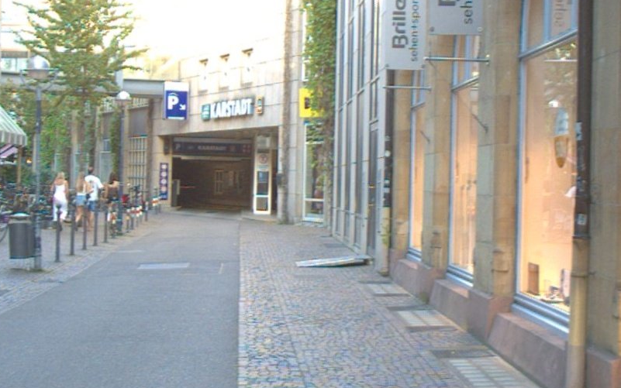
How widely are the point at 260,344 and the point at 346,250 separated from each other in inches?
561

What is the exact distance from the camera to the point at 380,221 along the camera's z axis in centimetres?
2078

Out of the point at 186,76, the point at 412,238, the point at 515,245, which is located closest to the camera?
the point at 515,245

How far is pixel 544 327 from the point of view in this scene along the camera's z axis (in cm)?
998

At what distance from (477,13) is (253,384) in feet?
14.3

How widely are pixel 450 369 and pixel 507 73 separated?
2.83 meters

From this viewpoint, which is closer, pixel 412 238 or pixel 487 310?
pixel 487 310

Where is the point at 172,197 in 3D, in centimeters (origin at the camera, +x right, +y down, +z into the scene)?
(-627, 12, 5649)

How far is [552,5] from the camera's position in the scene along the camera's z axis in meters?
10.3

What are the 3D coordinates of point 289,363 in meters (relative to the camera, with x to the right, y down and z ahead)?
(-0.17, 1.32, 10.21)

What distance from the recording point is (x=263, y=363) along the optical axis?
34.0 ft

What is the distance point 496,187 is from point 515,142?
516 millimetres

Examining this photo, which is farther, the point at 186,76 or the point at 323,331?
the point at 186,76

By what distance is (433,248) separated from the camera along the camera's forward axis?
15708mm

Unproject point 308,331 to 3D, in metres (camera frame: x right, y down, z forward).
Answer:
(-0.01, 1.30, 12.53)

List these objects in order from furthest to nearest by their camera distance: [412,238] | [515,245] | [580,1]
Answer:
[412,238]
[515,245]
[580,1]

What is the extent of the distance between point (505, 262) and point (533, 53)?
1.80 metres

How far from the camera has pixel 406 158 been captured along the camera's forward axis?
19.1m

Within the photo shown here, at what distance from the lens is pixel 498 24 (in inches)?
457

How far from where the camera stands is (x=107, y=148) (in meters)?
65.4

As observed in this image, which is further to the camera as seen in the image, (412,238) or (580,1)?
(412,238)

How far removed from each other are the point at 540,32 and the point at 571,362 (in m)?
3.79

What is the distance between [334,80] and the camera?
109 feet
